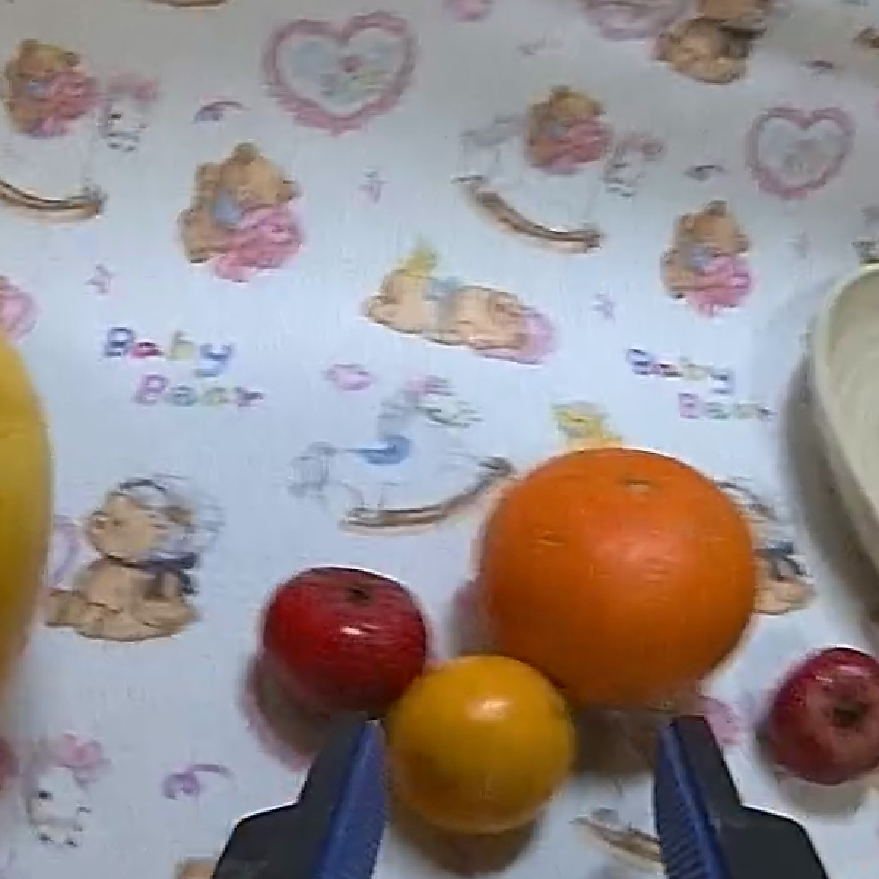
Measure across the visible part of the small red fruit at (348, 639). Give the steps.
Actual size ≈ 2.7 cm
Edge pixels: (262, 639), (428, 639)
Size in pixels = 428 - 262 = 166 px
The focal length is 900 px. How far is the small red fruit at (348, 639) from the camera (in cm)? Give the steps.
Depth = focal length × actual size / size in pixels = 900 × 2.7 / 166 = 14.6 cm
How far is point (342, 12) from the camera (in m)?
0.183
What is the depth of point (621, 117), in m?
0.219
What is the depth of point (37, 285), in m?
0.191
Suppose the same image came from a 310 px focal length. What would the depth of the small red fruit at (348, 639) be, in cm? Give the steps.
Depth = focal length × actual size / size in pixels = 310 × 2.7 / 166 = 5.0 cm
